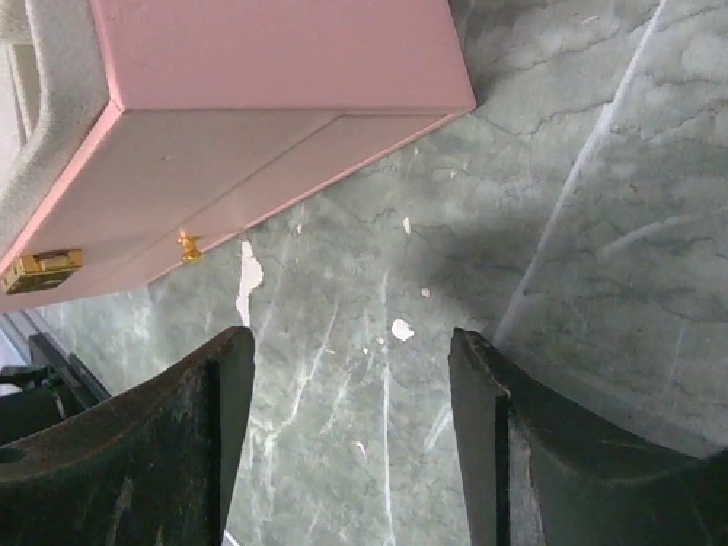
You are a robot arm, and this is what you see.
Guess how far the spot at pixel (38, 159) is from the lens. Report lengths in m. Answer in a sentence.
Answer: From the viewpoint of this photo, the spot at pixel (38, 159) is 0.108 meters away.
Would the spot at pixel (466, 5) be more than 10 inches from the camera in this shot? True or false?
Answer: false
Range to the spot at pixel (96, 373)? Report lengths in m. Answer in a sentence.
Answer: The spot at pixel (96, 373) lies at roughly 0.417 meters from the camera.
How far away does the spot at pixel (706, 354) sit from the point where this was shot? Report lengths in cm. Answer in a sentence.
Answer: Along the camera's viewing axis, the spot at pixel (706, 354) is 10.9 centimeters out.
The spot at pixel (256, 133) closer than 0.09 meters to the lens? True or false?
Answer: false
